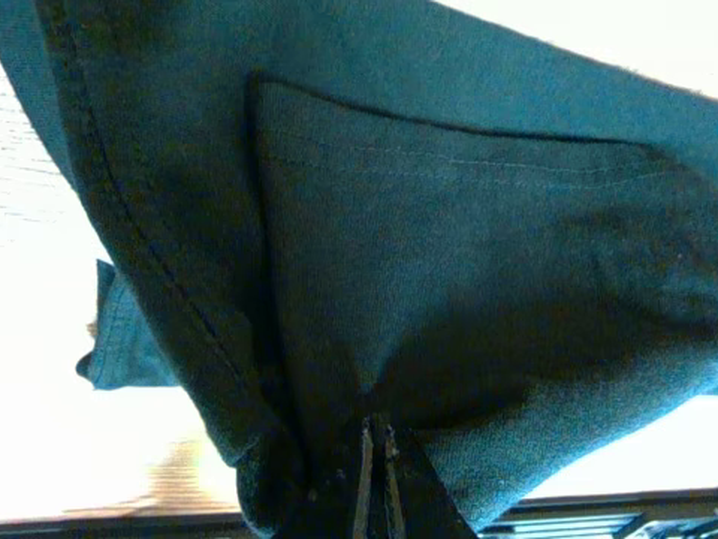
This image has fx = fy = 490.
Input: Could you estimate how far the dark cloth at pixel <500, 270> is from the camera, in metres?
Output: 0.189 metres
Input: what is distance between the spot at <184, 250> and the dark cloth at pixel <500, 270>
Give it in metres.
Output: 0.116 metres
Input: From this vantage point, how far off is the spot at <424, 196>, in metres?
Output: 0.174 metres
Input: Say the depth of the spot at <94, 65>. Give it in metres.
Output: 0.139 metres
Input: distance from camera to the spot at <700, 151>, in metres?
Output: 0.187 metres
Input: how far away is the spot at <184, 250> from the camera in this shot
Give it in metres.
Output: 0.159 metres
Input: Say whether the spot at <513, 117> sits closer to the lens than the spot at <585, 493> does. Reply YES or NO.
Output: YES
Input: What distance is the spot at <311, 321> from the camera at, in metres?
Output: 0.167 metres
